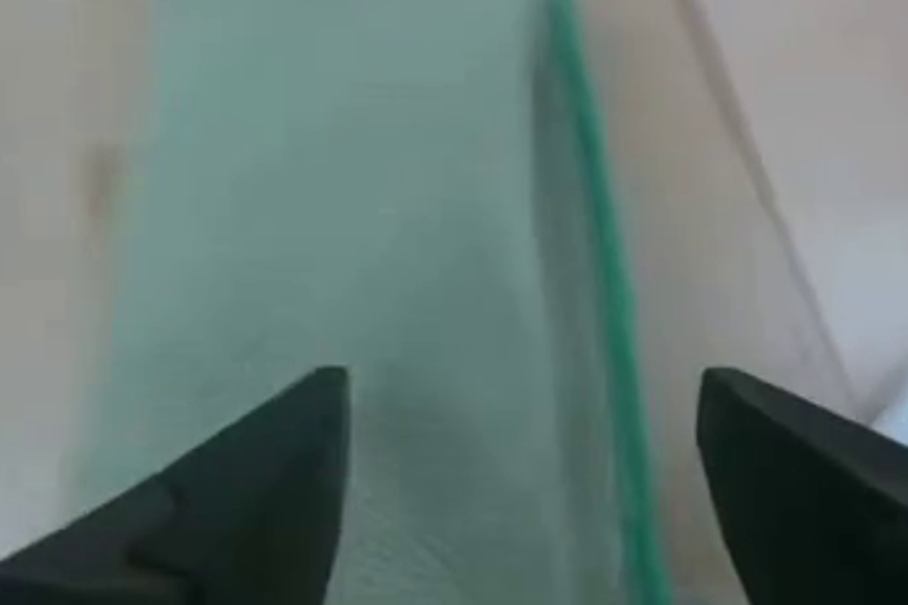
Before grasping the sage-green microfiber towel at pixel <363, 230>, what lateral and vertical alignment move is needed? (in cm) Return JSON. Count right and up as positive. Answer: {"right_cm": -2.6, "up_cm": 0.2}
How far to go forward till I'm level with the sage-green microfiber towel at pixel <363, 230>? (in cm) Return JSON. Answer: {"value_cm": 5.9}
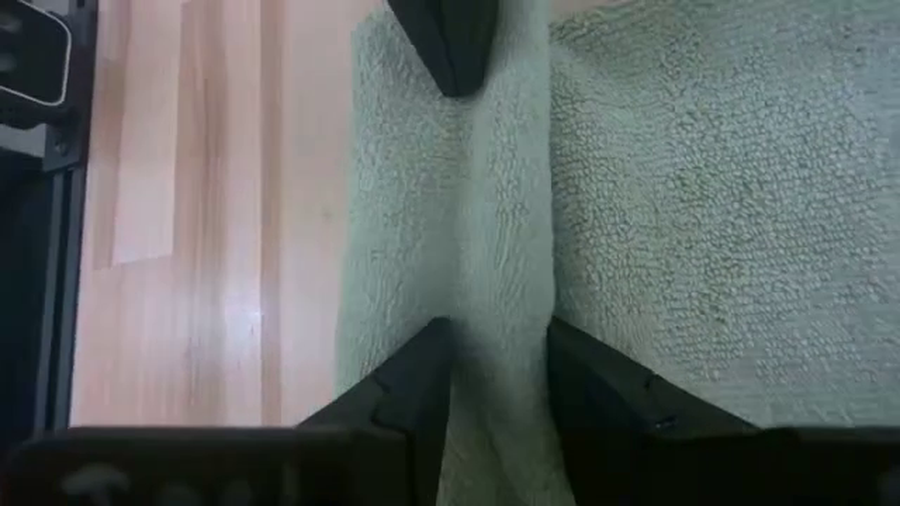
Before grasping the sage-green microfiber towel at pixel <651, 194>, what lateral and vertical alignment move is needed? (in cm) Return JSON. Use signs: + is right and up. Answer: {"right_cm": 4.0, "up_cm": 3.0}
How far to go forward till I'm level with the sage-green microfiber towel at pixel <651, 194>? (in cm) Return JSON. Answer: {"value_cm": 1.6}
